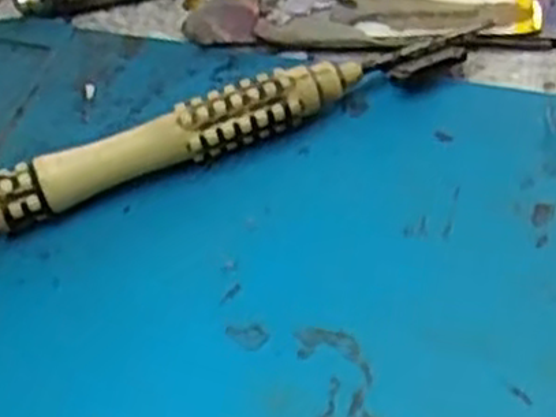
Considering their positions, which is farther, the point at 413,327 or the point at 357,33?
the point at 357,33

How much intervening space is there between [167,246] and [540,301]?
3.17 inches

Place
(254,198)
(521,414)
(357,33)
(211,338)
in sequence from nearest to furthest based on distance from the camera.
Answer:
(521,414), (211,338), (254,198), (357,33)

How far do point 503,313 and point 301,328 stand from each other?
0.133 ft

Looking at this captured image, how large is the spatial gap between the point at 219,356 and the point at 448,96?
8.4 cm

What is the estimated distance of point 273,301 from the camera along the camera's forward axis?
0.667 feet

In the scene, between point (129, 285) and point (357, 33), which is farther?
point (357, 33)

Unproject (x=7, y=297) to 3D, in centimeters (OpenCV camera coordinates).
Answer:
(-5.7, 1.9, 21.3)

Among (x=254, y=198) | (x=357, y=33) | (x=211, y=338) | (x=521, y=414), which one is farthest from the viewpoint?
(x=357, y=33)

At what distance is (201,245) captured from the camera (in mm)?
216

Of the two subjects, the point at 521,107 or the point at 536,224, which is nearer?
the point at 536,224

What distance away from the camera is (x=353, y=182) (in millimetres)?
222

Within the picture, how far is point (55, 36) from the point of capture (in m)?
0.269

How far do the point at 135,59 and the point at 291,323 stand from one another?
0.310 feet

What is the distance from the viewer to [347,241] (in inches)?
8.29

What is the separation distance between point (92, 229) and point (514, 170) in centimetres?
9.4

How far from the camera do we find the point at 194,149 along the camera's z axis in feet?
0.734

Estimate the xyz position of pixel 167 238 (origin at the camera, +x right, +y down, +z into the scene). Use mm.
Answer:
(-24, 7, 218)

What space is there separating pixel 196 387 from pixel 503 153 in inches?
3.36

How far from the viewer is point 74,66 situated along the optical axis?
26.0 centimetres

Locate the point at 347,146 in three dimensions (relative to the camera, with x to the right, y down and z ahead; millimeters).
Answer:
(16, -14, 228)

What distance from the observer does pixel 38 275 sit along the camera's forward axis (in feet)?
0.706

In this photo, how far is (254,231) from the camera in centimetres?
21.6
